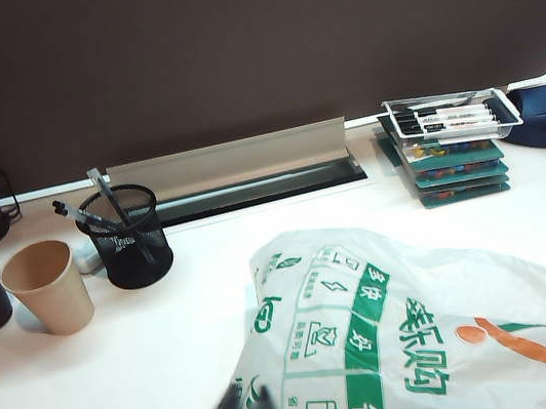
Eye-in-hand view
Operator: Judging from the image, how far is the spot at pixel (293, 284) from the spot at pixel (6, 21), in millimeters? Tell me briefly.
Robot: The spot at pixel (293, 284) and the spot at pixel (6, 21) are 474 mm apart.
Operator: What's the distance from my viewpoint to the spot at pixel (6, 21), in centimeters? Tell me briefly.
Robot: The estimated depth of the spot at pixel (6, 21) from the camera is 56.5 cm.
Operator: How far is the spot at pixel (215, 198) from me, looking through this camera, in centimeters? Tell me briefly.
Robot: The spot at pixel (215, 198) sits 70.8 cm from the camera.
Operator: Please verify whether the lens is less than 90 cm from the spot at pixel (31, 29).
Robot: Yep
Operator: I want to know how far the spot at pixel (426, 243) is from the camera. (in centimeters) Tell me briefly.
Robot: The spot at pixel (426, 243) is at a depth of 58.9 cm.
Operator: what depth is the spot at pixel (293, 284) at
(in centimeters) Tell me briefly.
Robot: Along the camera's viewing axis, the spot at pixel (293, 284) is 36.1 cm out.
